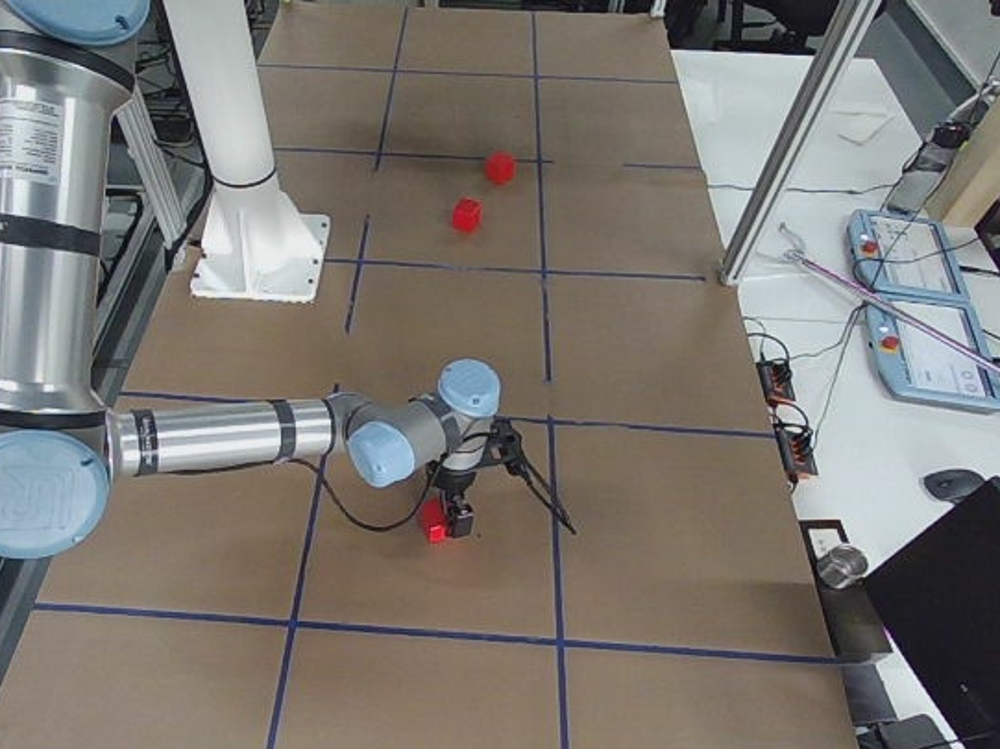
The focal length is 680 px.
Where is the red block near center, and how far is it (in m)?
(466, 213), 1.518 m
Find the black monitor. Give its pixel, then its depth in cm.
(947, 601), 85.9 cm
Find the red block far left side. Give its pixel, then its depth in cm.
(500, 165), 162.1 cm
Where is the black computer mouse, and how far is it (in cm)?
(951, 485), 125.7 cm
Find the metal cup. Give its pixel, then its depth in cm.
(840, 566), 108.5 cm
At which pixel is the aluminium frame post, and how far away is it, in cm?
(849, 32), 102.0 cm
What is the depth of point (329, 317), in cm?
138.6
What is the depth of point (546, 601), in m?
1.042
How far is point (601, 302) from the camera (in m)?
1.414
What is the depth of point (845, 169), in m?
1.861
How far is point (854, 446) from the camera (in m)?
1.334
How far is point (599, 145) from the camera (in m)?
1.737
